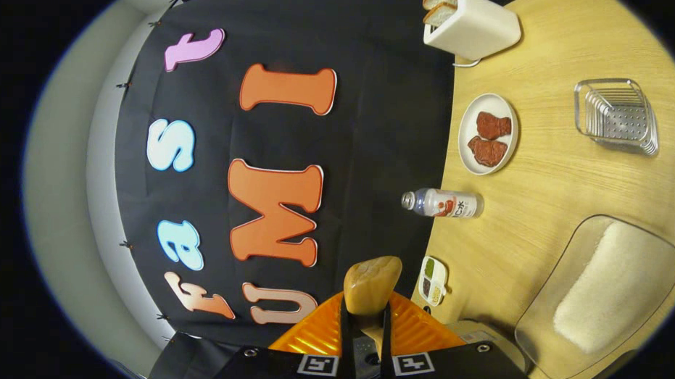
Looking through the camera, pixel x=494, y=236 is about 0.428 meters away.
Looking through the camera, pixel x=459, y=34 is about 0.328 meters away.
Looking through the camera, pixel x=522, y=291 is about 0.300 meters away.
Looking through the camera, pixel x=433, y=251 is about 0.736 meters away.
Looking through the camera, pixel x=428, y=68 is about 0.637 meters away.
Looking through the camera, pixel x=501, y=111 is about 0.394 meters away.
